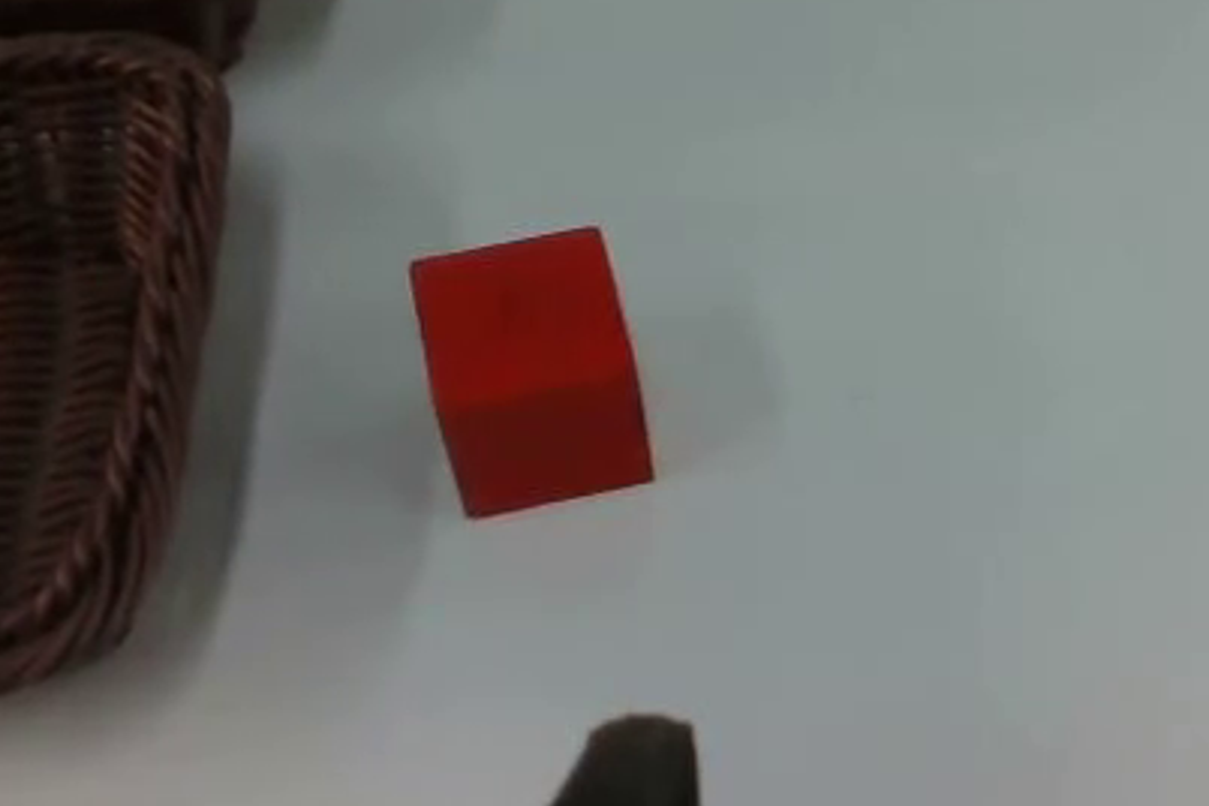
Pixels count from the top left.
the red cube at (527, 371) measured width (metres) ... 0.049
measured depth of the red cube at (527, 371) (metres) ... 0.434
